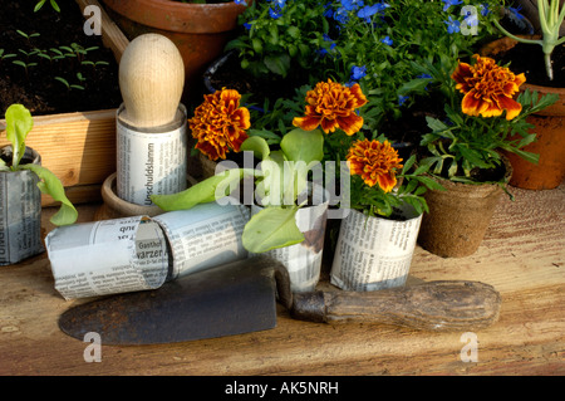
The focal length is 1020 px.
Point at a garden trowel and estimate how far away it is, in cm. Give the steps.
Location: (259, 298)
Opposite edges: (63, 313), (496, 298)
Size in the image = √((496 − 63)² + (313 − 298)²) = 433 px
Actual size ≈ 29.1 cm
Depth = focal length × actual size / size in the image = 1020 × 29.1 / 433 = 68.5 cm
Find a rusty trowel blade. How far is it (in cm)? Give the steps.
Location: (182, 307)
Opposite edges: (62, 327), (275, 294)
Size in the image = √((275 − 62)² + (327 − 294)²) = 216 px
Actual size ≈ 14.3 cm
Depth = focal length × actual size / size in the image = 1020 × 14.3 / 216 = 67.5 cm
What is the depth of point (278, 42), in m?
0.783
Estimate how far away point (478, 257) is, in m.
0.777
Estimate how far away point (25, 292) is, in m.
0.706
